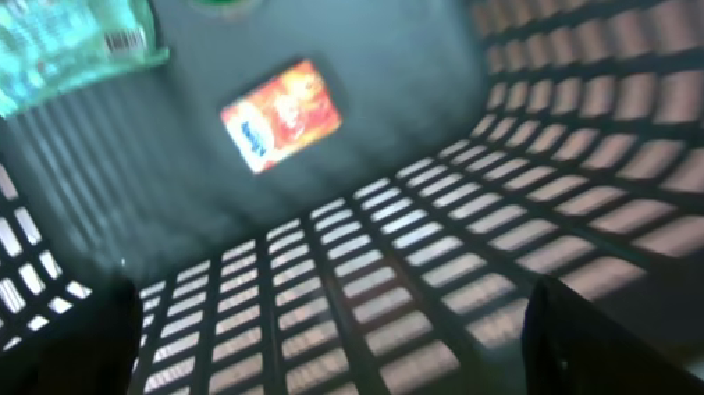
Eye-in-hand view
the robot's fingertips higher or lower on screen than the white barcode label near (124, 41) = lower
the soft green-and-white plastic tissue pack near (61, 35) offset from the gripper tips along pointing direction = 23 cm
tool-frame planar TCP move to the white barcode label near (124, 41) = left: 12 cm and up: 0 cm
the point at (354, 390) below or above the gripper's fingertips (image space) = below
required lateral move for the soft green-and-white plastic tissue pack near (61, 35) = left
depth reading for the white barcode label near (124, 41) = 31 cm
